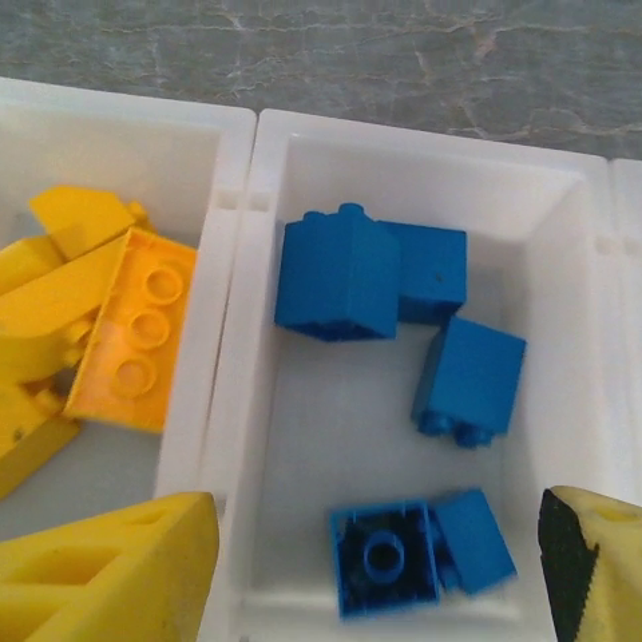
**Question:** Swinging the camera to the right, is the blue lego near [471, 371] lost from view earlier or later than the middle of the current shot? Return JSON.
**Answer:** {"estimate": "later"}

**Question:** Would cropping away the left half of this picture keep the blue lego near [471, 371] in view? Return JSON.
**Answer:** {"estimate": "yes"}

